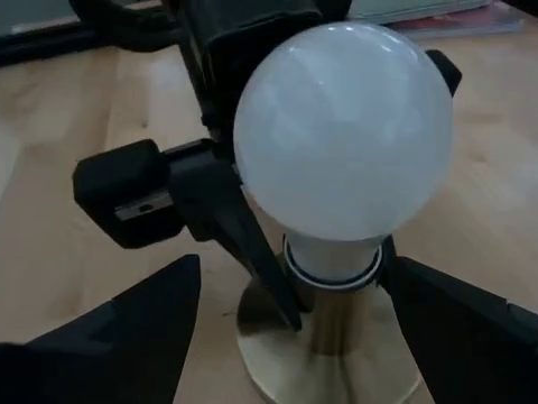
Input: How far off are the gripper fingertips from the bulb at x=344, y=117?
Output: 4.6 cm
